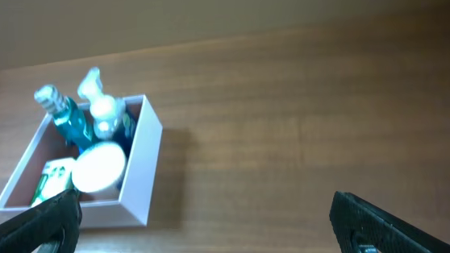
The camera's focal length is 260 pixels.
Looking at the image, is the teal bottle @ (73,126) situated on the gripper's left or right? For the teal bottle @ (73,126), it's left.
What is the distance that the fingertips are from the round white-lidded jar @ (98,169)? 0.337 m, roughly.
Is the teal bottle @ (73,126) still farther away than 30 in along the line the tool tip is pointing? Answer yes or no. no
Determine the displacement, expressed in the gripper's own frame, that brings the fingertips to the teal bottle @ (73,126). The TCP reaches the teal bottle @ (73,126) after a tool-frame translation of 0.212 m to the left, 0.120 m down and 0.274 m forward.
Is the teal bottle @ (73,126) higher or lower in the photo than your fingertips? The teal bottle @ (73,126) is higher in the photo.
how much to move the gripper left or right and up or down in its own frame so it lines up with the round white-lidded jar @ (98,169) The gripper should go 0.168 m to the left and 0.171 m down.
